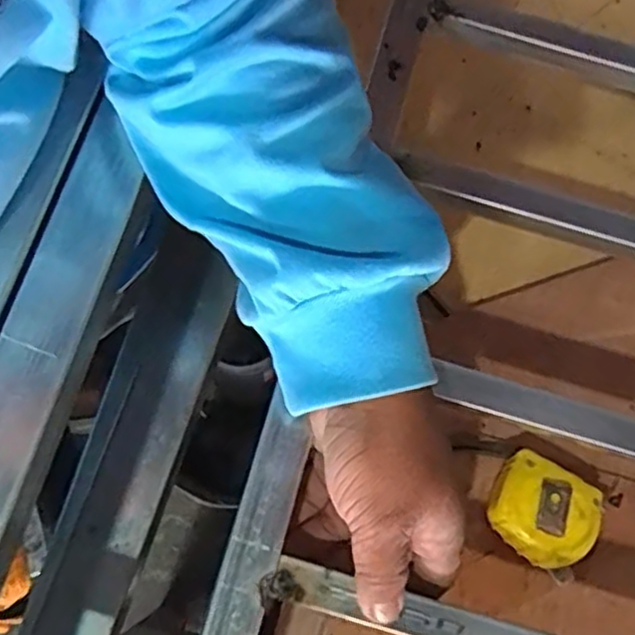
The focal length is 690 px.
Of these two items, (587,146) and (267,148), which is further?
(587,146)

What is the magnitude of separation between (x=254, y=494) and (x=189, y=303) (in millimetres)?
217

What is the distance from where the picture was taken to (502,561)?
0.449m

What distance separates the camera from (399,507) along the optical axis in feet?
0.978

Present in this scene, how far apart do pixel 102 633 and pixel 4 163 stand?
30.1cm

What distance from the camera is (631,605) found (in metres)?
0.444

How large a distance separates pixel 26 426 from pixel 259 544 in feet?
0.420

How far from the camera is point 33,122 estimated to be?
33.4 centimetres

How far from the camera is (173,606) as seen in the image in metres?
1.079

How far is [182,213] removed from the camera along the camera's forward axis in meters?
0.347

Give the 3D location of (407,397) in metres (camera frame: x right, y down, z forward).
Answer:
(0.041, 0.036, 0.312)

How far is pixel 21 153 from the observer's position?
0.331 m

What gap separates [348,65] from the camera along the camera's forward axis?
327 millimetres

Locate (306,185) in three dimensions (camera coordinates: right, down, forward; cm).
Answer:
(-0.5, -6.0, 31.3)

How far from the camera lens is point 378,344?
311mm

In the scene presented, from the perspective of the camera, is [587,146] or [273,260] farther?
[587,146]

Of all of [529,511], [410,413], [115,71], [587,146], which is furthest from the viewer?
[587,146]

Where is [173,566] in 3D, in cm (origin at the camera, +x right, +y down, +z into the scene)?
(-23.7, 41.1, 113.6)

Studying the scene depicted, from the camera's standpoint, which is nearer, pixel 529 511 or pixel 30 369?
pixel 30 369

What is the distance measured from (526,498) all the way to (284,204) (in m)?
0.246

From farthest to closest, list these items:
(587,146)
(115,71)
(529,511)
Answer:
1. (587,146)
2. (529,511)
3. (115,71)

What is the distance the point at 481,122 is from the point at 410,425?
1.118ft

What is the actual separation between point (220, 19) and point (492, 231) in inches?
10.80
